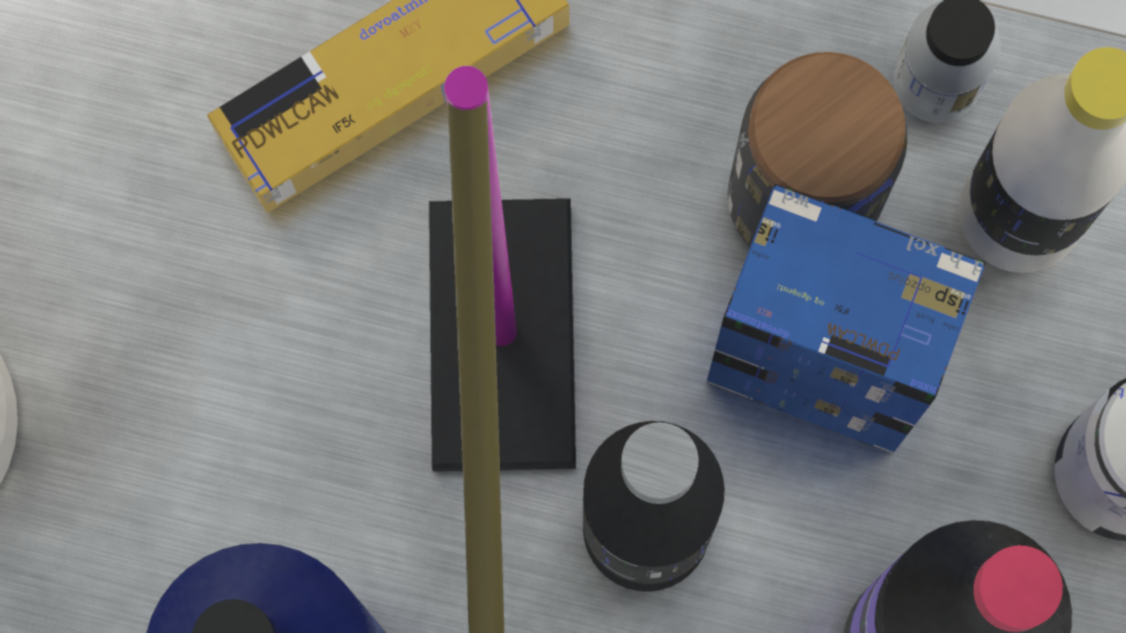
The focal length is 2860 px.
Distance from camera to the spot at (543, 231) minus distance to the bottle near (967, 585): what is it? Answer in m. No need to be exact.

by 0.3m

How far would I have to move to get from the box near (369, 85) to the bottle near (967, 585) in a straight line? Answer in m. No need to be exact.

About 0.4m, straight-line.

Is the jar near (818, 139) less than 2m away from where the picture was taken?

Yep.

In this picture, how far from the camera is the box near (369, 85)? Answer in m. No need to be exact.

Depth: 1.4m.

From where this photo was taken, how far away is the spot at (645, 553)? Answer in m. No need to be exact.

Roughly 1.2m from the viewpoint.

